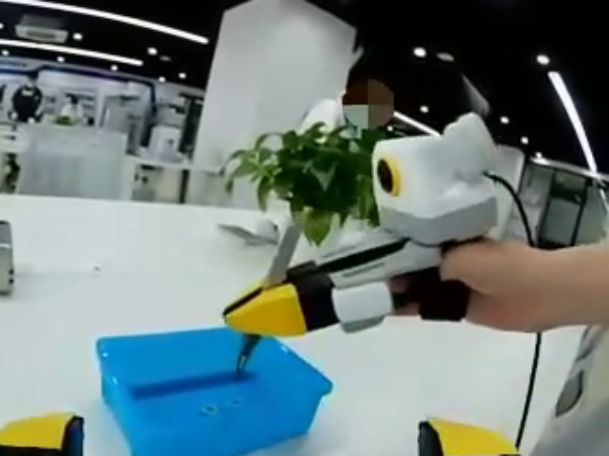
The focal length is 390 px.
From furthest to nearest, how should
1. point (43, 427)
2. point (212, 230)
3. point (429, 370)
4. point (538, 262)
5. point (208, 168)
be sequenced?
point (208, 168), point (212, 230), point (429, 370), point (538, 262), point (43, 427)

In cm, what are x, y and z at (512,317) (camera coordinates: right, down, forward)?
(13.9, 5.8, 22.7)

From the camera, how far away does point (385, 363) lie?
478mm

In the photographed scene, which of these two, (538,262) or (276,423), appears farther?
(276,423)

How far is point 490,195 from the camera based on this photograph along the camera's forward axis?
0.221m

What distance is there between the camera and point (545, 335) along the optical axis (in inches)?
27.65

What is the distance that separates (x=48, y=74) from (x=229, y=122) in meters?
3.019

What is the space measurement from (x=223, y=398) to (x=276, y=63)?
3.113 m

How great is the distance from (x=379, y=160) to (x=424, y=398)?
11.92 inches

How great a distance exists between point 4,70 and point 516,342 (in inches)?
226.74

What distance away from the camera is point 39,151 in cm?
132.6

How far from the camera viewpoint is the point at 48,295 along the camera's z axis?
1.380 ft

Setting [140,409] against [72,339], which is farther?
[72,339]

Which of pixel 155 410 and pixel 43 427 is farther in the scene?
pixel 155 410

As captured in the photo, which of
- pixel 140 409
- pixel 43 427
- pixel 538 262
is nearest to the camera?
pixel 43 427

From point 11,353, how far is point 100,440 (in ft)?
0.477

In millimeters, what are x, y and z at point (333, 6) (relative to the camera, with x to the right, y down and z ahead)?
(341, -2128, 3311)

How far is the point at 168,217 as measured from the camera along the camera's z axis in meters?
1.005

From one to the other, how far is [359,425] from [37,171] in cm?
159.0

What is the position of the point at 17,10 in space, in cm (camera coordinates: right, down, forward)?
(-358.1, -288.6, 339.1)

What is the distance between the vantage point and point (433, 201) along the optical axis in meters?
0.220

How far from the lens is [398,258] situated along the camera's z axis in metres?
0.228

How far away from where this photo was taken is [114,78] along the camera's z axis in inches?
176.53
